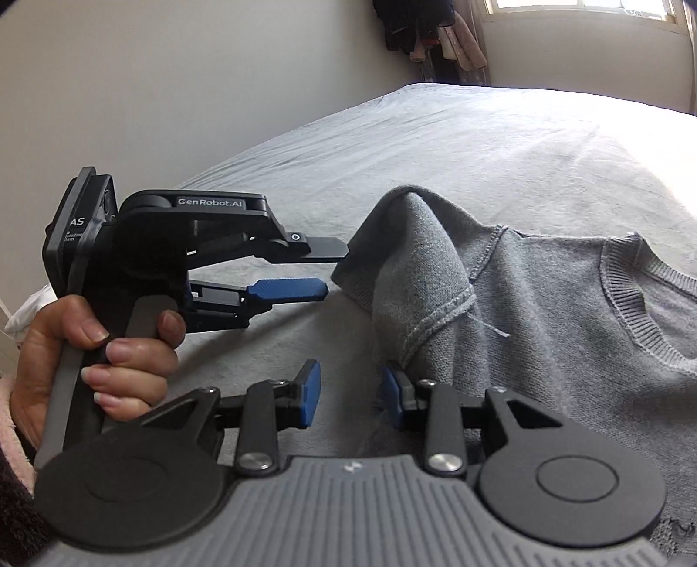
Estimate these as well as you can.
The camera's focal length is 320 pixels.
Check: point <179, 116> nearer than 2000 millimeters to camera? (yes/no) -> yes
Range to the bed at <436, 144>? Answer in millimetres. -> 433 millimeters
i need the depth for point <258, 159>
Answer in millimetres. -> 713 millimeters
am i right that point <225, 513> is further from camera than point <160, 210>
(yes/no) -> no
